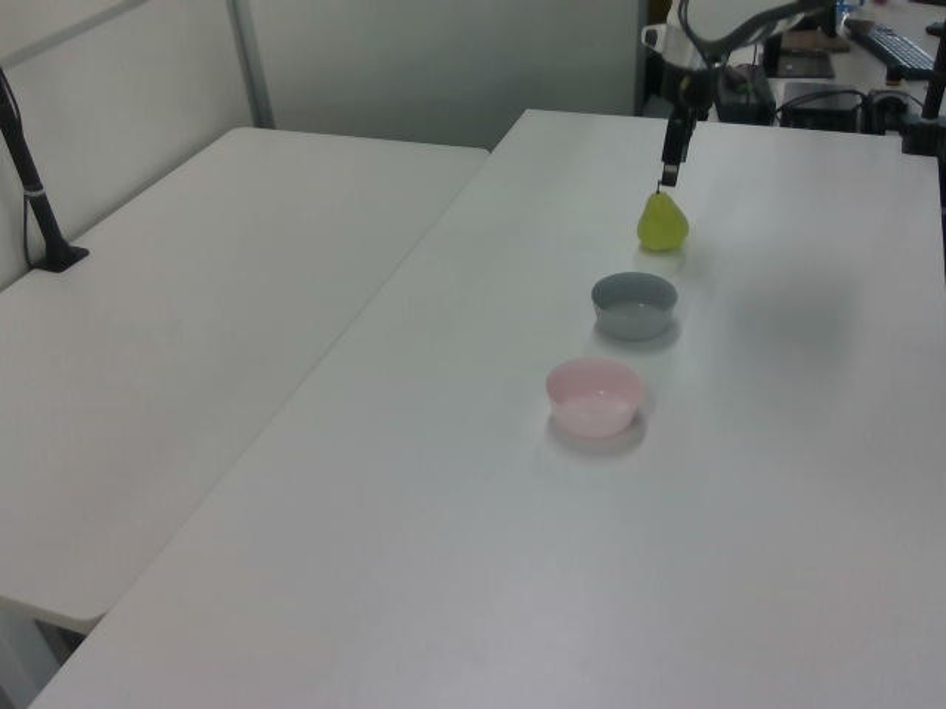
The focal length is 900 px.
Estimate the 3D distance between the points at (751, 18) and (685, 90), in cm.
20.4
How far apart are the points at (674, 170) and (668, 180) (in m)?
0.019
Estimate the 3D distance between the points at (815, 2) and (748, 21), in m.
0.076
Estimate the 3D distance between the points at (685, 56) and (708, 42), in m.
0.131
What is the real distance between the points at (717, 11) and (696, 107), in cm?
20.9
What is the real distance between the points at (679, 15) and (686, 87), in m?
0.096
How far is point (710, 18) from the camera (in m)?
1.053
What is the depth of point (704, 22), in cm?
106.0
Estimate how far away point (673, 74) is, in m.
1.230
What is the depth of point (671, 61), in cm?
121.6
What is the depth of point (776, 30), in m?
1.100
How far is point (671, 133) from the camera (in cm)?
123.9
